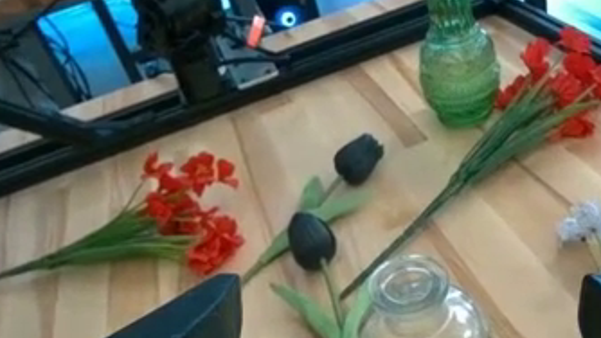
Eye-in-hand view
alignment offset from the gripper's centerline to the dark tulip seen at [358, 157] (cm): 2 left and 8 down
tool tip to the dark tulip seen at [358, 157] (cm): 40
